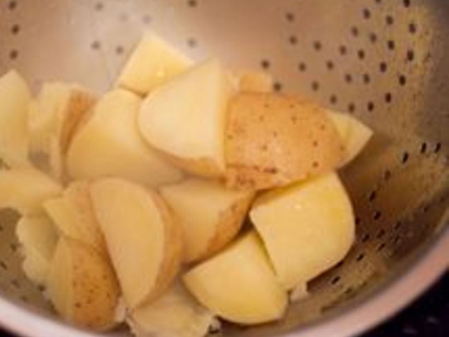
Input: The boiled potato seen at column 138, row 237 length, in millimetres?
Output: close to 51 mm
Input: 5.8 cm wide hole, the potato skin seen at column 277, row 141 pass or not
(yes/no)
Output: yes
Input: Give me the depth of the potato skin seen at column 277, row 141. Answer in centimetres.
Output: 58.1 cm, roughly.
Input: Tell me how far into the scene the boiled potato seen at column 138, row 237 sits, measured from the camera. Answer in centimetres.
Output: 56.8 cm from the camera.
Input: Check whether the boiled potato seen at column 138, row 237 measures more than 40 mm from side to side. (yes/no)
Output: no
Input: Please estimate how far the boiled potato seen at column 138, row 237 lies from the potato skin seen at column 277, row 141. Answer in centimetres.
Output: roughly 6.9 cm
